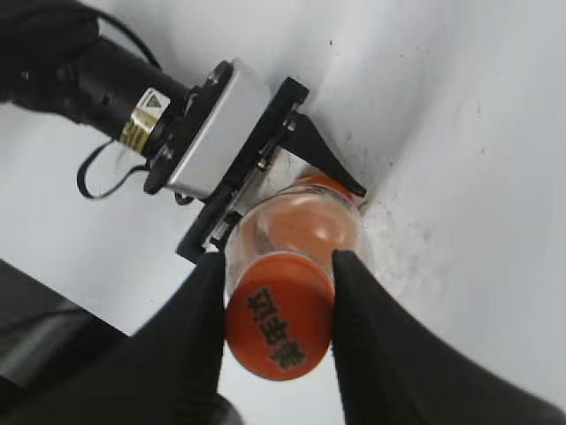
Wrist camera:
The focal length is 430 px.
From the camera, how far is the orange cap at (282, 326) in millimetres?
102 mm
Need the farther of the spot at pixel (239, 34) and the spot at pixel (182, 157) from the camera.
the spot at pixel (239, 34)
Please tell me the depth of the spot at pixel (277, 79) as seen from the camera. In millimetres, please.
337 mm
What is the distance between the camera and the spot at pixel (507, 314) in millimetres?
332 mm
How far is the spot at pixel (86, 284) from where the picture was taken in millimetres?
382 mm
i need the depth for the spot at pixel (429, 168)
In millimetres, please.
328 mm
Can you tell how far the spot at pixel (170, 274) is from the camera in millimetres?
369 mm
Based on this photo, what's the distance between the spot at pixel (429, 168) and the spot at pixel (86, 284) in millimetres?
304 mm
